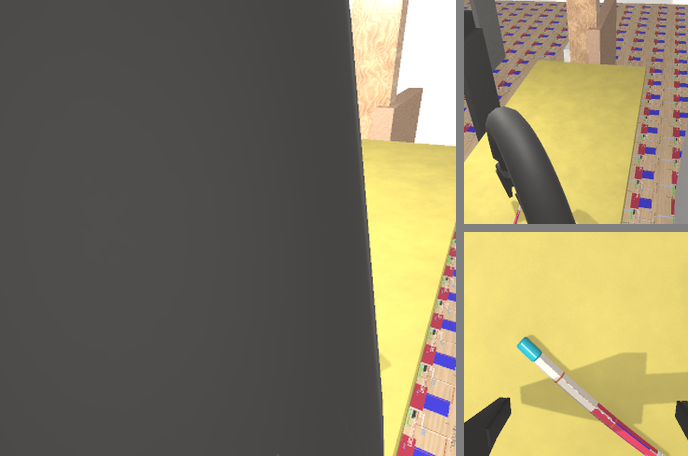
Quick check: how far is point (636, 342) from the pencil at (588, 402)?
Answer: The real-world distance between point (636, 342) and the pencil at (588, 402) is approximately 4.6 cm.
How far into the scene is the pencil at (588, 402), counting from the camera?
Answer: In this image, the depth of the pencil at (588, 402) is roughly 16.6 cm.
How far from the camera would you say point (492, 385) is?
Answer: The distance between the lens and point (492, 385) is 17.3 cm.
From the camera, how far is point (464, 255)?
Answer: Point (464, 255) lies at roughly 15.3 cm from the camera.
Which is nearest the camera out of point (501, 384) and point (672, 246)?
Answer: In this photo, of point (501, 384) and point (672, 246), the one closer to the camera is point (672, 246).
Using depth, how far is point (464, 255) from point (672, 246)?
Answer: The straight-line distance between point (464, 255) and point (672, 246) is 12.5 cm.
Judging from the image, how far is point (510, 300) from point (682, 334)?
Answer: The distance of point (510, 300) from point (682, 334) is about 10.6 cm.
